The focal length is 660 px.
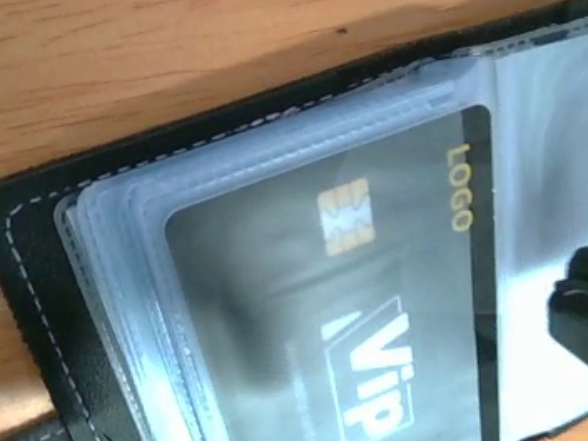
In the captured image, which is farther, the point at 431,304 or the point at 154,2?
the point at 431,304

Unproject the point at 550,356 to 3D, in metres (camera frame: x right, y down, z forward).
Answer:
(0.055, 0.029, 0.143)

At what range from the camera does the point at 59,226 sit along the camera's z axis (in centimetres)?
9.0

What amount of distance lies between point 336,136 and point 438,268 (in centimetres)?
3.2

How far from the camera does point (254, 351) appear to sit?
10.4cm

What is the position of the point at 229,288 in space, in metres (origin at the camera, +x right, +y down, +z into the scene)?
(-0.010, 0.010, 0.098)

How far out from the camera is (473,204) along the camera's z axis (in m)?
0.111

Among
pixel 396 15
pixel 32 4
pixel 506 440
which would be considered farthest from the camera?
pixel 506 440

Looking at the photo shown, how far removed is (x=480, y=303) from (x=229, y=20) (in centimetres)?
6.6

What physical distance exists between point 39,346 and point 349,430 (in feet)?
0.187

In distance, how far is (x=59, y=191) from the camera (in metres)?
0.089

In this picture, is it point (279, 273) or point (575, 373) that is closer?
point (279, 273)

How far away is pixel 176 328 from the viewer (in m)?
0.097

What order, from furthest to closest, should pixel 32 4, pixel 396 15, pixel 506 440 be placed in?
pixel 506 440
pixel 396 15
pixel 32 4

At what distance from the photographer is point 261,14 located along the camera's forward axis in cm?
9.8

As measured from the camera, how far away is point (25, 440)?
0.102 metres

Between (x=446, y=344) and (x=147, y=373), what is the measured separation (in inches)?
2.15

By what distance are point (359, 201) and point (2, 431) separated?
68 millimetres

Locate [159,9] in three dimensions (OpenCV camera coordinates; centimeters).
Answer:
(-1.9, -2.9, 9.1)

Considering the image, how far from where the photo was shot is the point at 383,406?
12.0 cm

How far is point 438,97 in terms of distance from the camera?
10.3 centimetres

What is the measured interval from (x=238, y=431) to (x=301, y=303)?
0.085ft

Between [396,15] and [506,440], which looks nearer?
[396,15]
